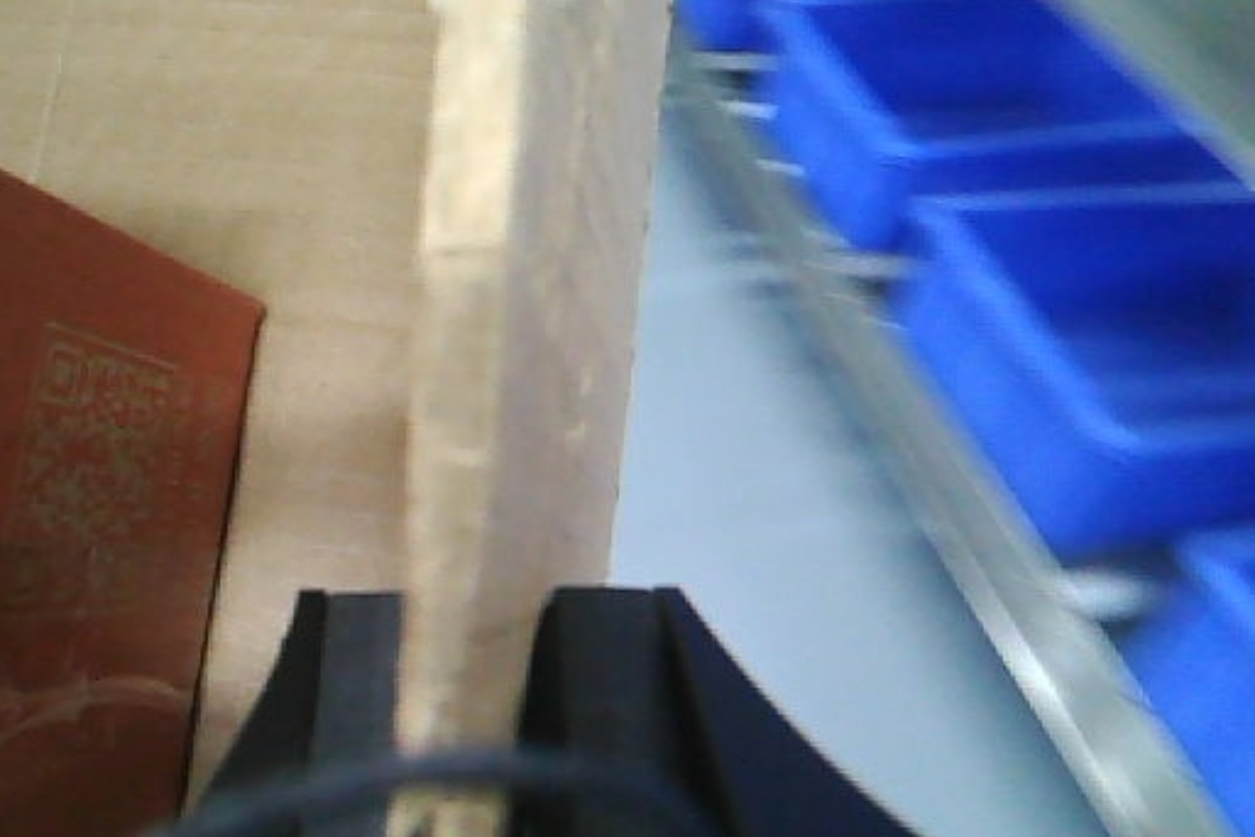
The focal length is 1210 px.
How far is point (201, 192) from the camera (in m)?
0.287
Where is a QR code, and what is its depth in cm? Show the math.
Pixel: (108, 405)
Endpoints: (78, 542), (121, 348)
Span in the image = √((121 - 78)² + (542 - 348)²) = 199 px
Real span ≈ 3.5 cm
Distance from the camera = focal length × real span / span in the image = 1210 × 3.5 / 199 = 21.3 cm
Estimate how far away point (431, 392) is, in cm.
8.2
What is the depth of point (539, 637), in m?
0.101
